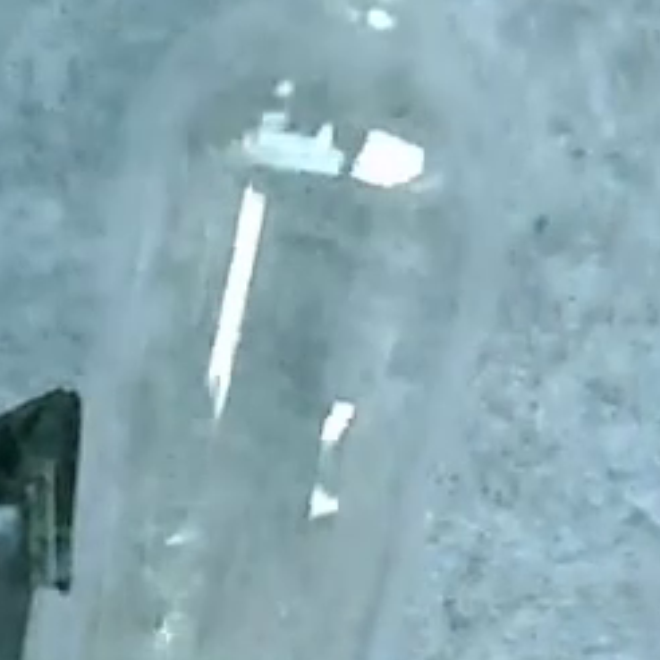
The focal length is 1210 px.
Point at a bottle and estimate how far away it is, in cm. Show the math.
Position in the image: (307, 237)
Opposite edges: (103, 330), (458, 391)
Span in the image = sqrt((458 - 103)^2 + (391 - 330)^2) = 360 px
Physical span: about 4.7 cm
Depth = focal length * physical span / span in the image = 1210 * 4.7 / 360 = 15.8 cm
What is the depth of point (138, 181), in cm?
14.8
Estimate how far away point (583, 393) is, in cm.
15.9
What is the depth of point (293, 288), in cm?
15.3
